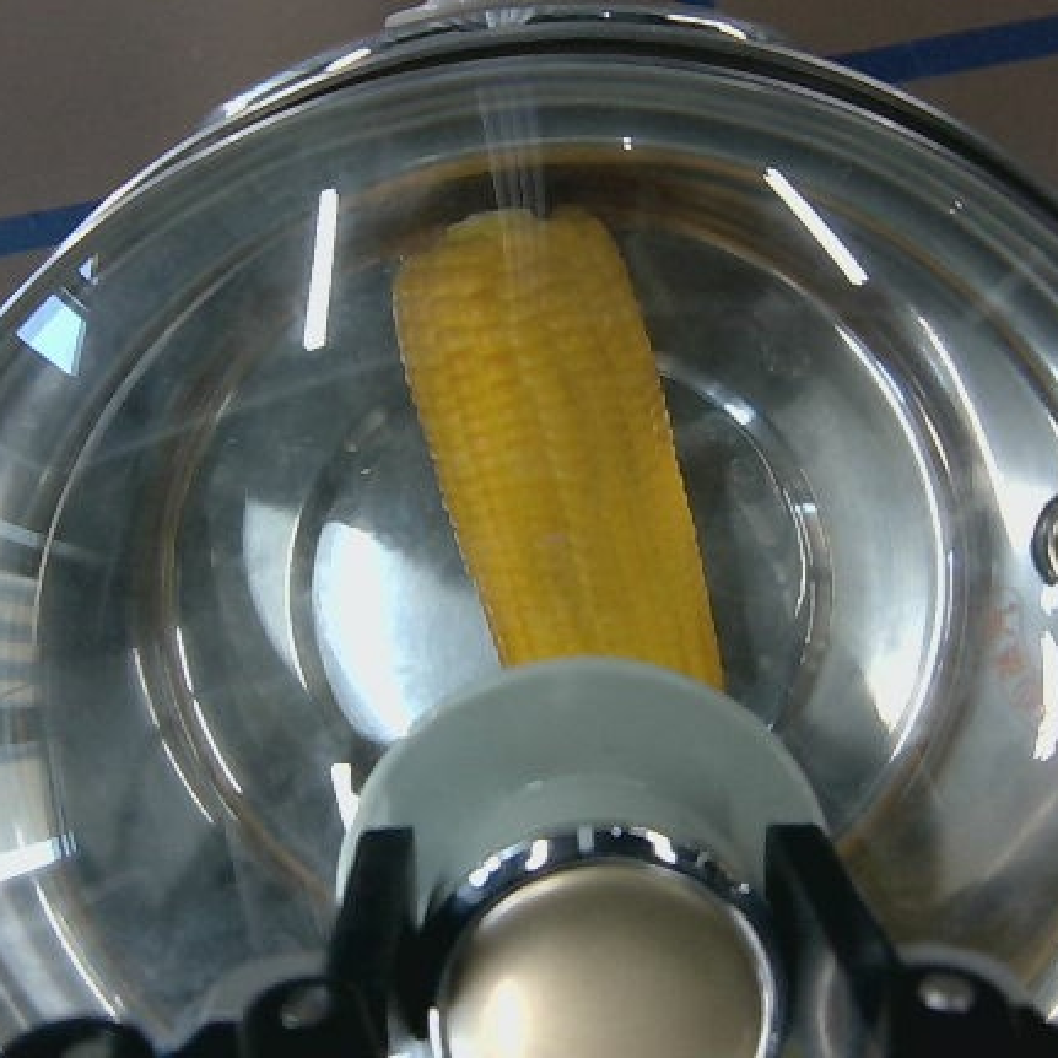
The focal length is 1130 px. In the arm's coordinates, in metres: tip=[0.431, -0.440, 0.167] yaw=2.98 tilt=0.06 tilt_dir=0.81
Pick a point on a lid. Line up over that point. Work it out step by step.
Lid: pixel (158, 617)
Spot straight below the gripper: (590, 887)
Error right in the picture ≈ -0.089 m
Error up in the picture ≈ 0.016 m
Picture right, in the arm's axes = (cos(yaw), sin(yaw)) = (cos(2.98), sin(2.98)) = (-0.987, 0.161)
Picture up, in the arm's axes = (-sin(yaw), cos(yaw)) = (-0.161, -0.987)
Move = error right · picture right + error up · picture up = -0.089 · (-0.987, 0.161) + 0.016 · (-0.161, -0.987) = (0.085, -0.030) m
Target = tip + move = (0.431, -0.440) + (0.085, -0.030) = (0.516, -0.470) m
Distance to move = √(0.085² + (-0.030)²) = 0.090 m
Lined up before moving (within 0.02 m)? 0.090 ≥ 0.02, so no
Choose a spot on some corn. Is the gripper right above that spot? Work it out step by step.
Corn: pixel (548, 470)
Spot straight below the gripper: (590, 887)
Error right in the picture ≈ -0.005 m
Error up in the picture ≈ 0.049 m
Picture right, in the arm's axes = (cos(yaw), sin(yaw)) = (cos(2.98), sin(2.98)) = (-0.987, 0.161)
Picture up, in the arm's axes = (-sin(yaw), cos(yaw)) = (-0.161, -0.987)
Move = error right · picture right + error up · picture up = -0.005 · (-0.987, 0.161) + 0.049 · (-0.161, -0.987) = (-0.003, -0.049) m
Target = tip + move = (0.431, -0.440) + (-0.003, -0.049) = (0.428, -0.489) m
Distance to move = √((-0.003)² + (-0.049)²) = 0.049 m
Lined up (within 0.02 m)? 0.049 ≥ 0.02, so no
